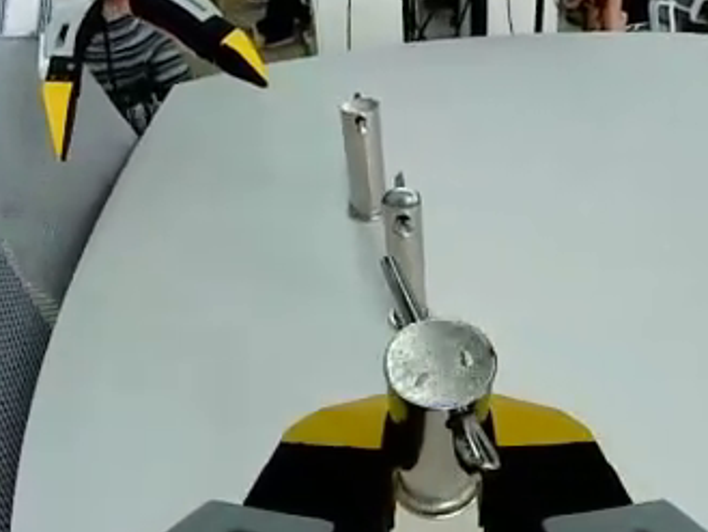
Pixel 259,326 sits 204 mm from the camera.
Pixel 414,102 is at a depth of 377 mm.
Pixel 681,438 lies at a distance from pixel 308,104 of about 378 mm.
